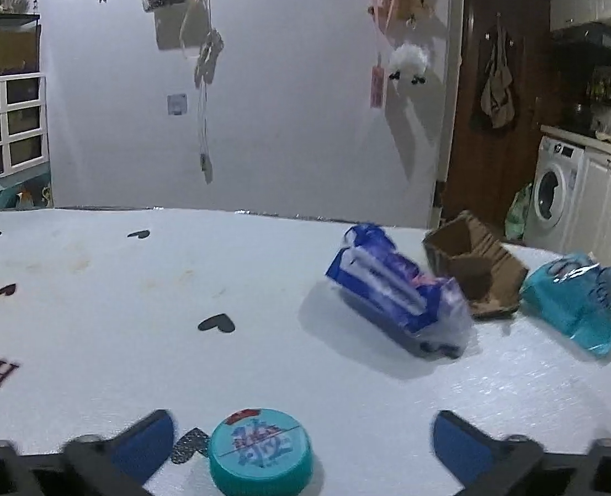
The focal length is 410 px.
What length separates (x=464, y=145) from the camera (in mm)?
2816

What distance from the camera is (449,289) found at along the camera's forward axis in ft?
0.883

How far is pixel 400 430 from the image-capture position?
0.648 ft

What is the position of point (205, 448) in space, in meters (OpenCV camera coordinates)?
(-0.050, 0.097, 0.182)

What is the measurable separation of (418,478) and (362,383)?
74mm

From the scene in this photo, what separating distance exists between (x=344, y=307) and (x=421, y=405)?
0.115 m

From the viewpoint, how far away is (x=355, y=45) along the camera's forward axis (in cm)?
88.1

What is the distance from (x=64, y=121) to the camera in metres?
1.050

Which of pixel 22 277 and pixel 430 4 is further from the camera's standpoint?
pixel 430 4

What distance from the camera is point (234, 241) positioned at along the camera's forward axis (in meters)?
0.433

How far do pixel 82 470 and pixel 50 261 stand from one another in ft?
1.261

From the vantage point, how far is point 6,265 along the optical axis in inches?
14.84

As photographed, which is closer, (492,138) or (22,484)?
(22,484)

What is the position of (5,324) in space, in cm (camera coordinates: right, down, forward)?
(-24.8, 5.1, 27.1)

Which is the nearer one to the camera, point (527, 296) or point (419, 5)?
point (527, 296)

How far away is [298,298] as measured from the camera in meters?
0.327

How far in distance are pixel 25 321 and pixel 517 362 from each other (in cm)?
38.1

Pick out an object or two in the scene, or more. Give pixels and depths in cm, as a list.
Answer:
- table (96, 303): 30.8 cm
- teal cap (260, 456): 15.9 cm
